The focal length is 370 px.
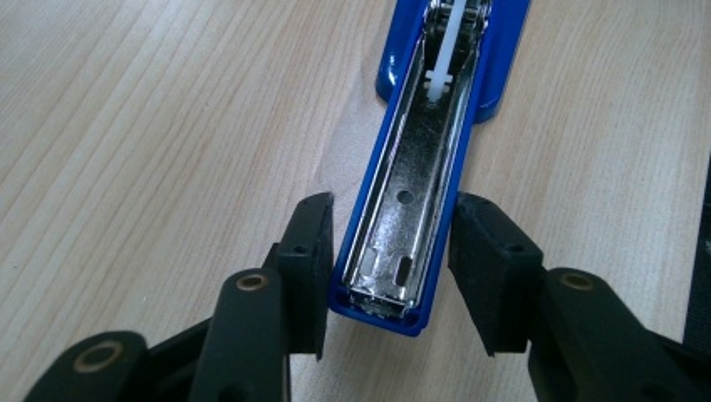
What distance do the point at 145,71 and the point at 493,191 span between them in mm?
159

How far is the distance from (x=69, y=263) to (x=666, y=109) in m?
0.240

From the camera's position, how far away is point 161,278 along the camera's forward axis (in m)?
0.136

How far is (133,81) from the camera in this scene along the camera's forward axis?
161 mm

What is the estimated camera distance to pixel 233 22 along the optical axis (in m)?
0.167

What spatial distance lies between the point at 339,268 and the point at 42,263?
130 millimetres

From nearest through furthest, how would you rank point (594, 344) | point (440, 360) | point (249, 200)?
1. point (594, 344)
2. point (440, 360)
3. point (249, 200)

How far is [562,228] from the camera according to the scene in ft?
0.430

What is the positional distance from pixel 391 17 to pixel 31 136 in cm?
16.6

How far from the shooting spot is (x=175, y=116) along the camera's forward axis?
0.155m

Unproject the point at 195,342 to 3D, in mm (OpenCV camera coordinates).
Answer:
(-29, 26, 66)

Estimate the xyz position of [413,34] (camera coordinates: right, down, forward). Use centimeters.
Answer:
(1.7, -5.1, 11.0)

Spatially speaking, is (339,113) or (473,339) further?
(339,113)

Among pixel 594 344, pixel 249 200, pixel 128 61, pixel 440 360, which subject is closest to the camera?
pixel 594 344

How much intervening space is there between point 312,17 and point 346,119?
55 mm

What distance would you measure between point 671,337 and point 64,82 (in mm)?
260

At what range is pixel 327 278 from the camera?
0.278 ft

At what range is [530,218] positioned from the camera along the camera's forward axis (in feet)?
0.436

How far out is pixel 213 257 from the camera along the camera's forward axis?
137 millimetres

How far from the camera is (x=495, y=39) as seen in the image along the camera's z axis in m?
0.141

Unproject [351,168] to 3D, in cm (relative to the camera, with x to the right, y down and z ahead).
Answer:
(-0.2, -1.3, 14.3)

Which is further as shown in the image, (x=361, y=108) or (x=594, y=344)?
(x=361, y=108)
